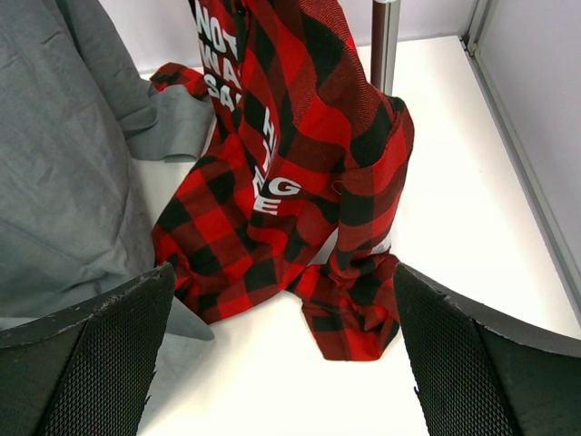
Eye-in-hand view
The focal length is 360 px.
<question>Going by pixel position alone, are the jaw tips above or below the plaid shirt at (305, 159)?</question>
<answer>Below.</answer>
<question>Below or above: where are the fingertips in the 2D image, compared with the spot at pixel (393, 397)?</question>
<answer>Above.</answer>
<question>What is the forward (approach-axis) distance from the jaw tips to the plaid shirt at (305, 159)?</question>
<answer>0.128 meters.</answer>
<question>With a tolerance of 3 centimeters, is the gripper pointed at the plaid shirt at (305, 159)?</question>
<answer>No.</answer>
